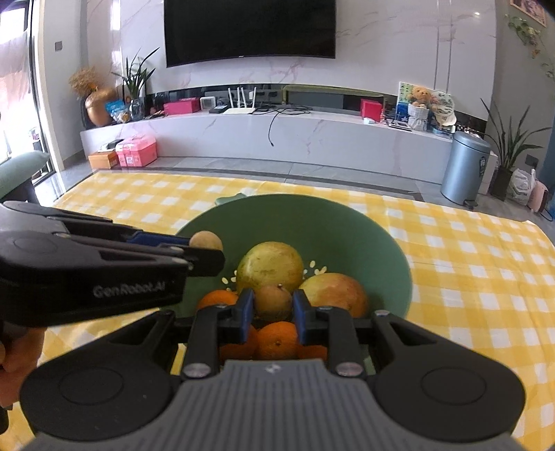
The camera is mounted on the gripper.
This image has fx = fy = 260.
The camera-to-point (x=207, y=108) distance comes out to 1.78 metres.
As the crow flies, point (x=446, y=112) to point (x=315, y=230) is 1.74 metres.
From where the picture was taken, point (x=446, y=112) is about 1.33 metres away.
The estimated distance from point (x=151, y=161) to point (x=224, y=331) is 2.00 metres.
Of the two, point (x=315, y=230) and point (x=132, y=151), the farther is point (x=132, y=151).
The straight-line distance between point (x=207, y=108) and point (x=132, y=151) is 0.65 metres.
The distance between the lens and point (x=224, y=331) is 0.09 metres.
